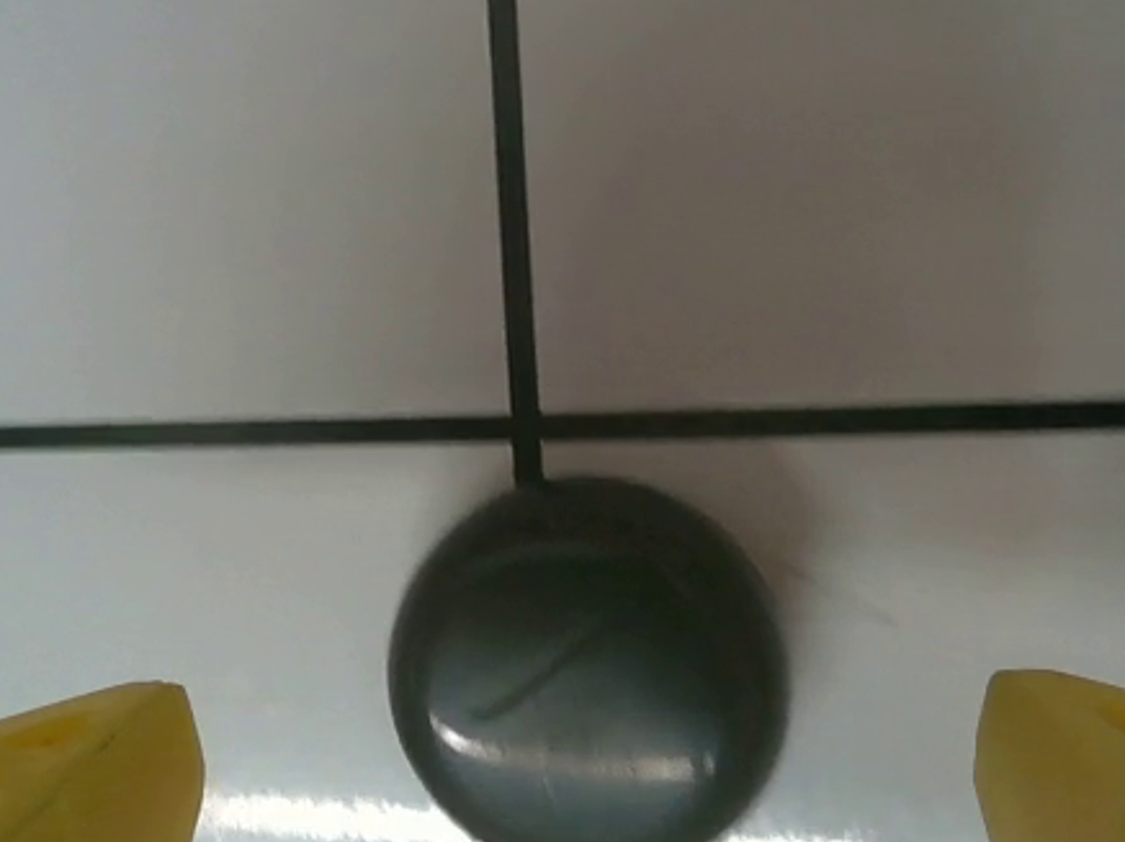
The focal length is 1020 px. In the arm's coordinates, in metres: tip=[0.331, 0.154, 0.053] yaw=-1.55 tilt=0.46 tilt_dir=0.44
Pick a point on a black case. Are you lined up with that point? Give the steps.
Black case: at (588, 678)
Spot straight below the gripper: (630, 636)
Error right in the picture ≈ -0.005 m
Error up in the picture ≈ -0.005 m
Picture right, in the arm's axes = (cos(yaw), sin(yaw)) = (cos(-1.55), sin(-1.55)) = (0.021, -1.000)
Picture up, in the arm's axes = (-sin(yaw), cos(yaw)) = (1.000, 0.021)
Move = error right × picture right + error up × picture up = -0.005 × (0.021, -1.000) + (-0.005) × (1.000, 0.021) = (-0.005, 0.005) m
Goal = tip + move = (0.331, 0.154) + (-0.005, 0.005) = (0.326, 0.159) m
Length of the move = √((-0.005)² + 0.005²) = 0.007 m
Lined up (within 0.02 m)? 0.007 < 0.02, so yes
